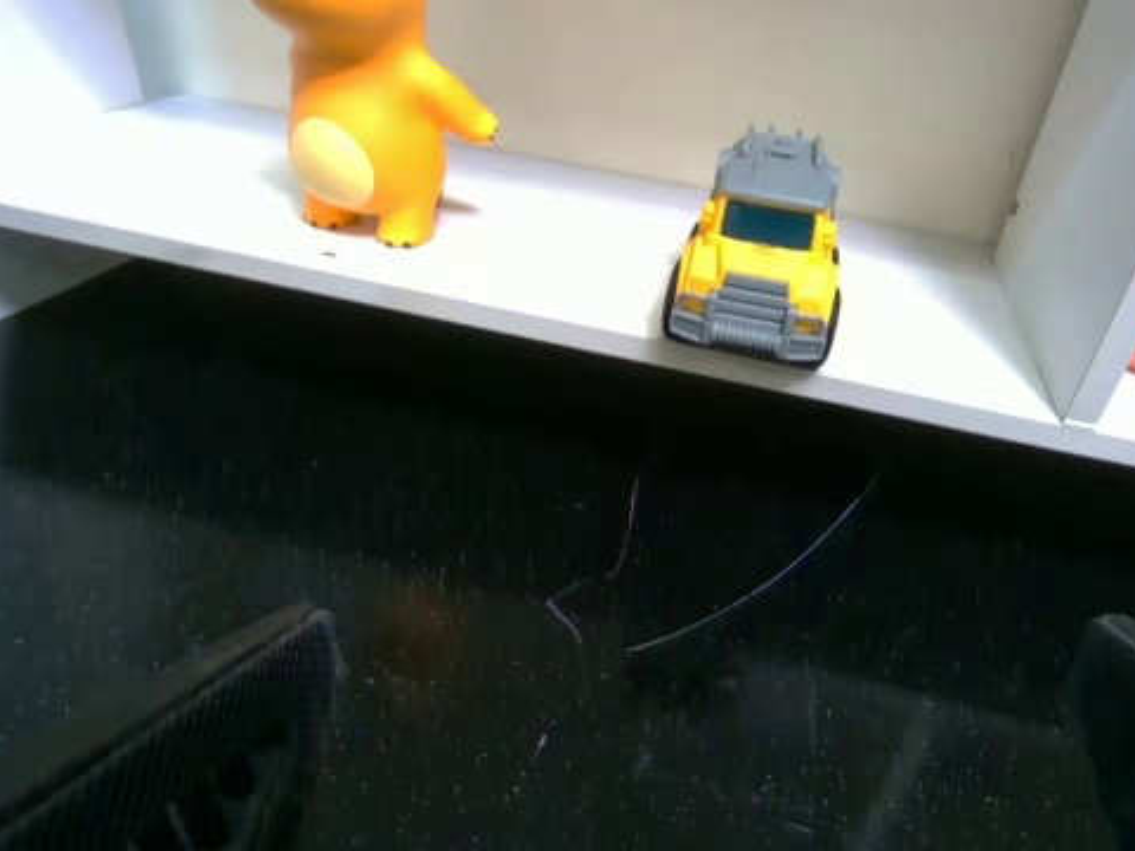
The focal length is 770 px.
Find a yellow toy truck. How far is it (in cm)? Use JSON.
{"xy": [753, 294], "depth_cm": 26.2}
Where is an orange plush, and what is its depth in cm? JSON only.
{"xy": [379, 98], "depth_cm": 30.5}
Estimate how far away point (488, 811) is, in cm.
23.3
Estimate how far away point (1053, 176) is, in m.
0.353
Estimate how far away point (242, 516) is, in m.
0.326
